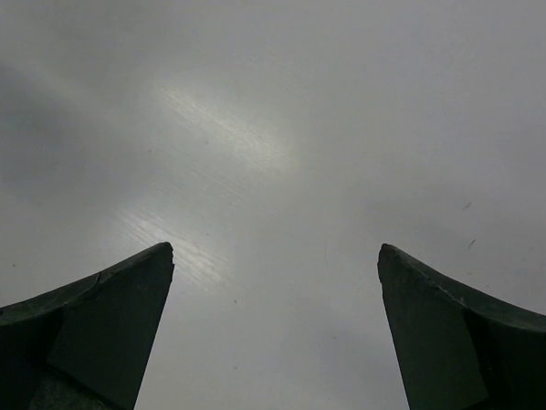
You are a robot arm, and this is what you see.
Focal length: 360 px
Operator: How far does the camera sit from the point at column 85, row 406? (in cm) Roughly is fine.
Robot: I'd say 9 cm.
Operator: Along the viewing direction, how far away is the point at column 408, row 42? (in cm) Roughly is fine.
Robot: The camera is 37 cm from the point at column 408, row 42.
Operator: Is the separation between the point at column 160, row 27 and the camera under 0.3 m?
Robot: no
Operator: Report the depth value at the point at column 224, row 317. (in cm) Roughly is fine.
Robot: Maybe 38 cm.
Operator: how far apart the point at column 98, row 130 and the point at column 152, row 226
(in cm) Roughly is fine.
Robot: Roughly 13 cm.
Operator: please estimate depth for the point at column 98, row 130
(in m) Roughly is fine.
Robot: Looks like 0.42 m.
